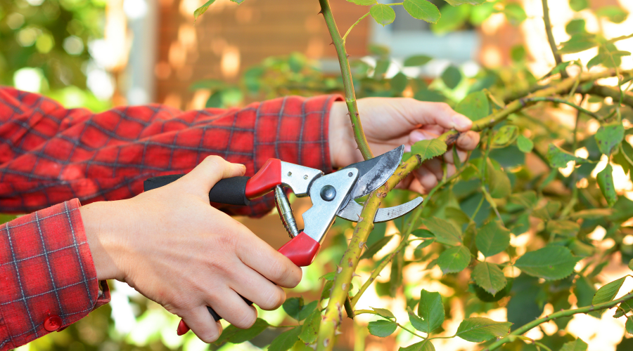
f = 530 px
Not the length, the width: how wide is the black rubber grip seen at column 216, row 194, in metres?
roughly 0.017 metres
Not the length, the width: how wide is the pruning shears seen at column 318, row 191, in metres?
roughly 0.072 metres
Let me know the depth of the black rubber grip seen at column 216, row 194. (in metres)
Estimated at 0.384 metres.
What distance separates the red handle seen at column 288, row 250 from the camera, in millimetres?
Roughly 377 millimetres.
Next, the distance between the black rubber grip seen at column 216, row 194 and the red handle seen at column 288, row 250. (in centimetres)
The distance is about 6.6 centimetres.
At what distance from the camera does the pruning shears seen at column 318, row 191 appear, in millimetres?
Depth: 400 millimetres.
